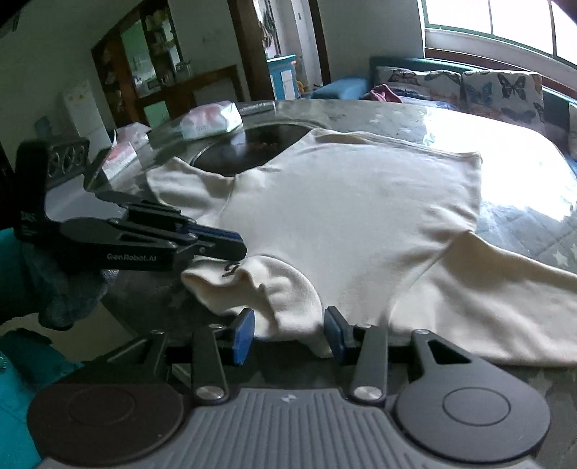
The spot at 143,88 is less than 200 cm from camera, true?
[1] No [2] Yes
[1]
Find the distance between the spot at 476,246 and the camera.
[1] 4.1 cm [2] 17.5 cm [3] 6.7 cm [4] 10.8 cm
[2]
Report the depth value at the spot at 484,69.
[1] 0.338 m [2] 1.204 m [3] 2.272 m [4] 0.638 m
[2]
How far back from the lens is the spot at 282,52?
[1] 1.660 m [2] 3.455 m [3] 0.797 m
[2]
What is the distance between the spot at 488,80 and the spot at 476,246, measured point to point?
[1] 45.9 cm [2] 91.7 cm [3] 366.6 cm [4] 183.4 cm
[4]
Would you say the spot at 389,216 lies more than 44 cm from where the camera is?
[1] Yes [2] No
[2]
